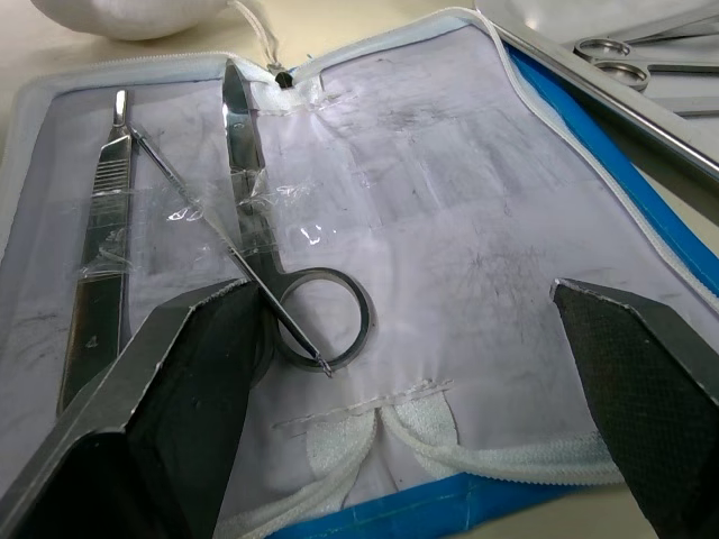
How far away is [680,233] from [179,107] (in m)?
0.151

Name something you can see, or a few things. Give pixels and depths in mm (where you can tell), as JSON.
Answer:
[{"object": "ring handle", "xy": [320, 316]}, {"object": "thin probe", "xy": [226, 240], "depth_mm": 109}]

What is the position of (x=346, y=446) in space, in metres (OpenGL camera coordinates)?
(-0.003, -0.035, -0.083)

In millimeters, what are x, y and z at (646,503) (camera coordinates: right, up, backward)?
(47, -39, -71)

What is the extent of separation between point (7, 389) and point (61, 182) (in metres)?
0.063

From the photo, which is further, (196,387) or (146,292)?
(146,292)

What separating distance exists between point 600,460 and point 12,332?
124 mm

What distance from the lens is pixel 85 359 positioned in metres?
0.092

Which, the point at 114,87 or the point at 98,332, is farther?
the point at 114,87

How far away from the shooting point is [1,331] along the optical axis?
97 millimetres

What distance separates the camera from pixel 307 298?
10.4 cm

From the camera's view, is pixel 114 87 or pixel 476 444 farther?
pixel 114 87

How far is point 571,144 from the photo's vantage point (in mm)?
126

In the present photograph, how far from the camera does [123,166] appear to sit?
0.417 ft

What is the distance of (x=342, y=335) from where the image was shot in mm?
99

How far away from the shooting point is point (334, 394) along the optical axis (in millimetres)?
91

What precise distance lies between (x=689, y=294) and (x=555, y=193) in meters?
0.039

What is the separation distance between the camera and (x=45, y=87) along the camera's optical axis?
0.143m
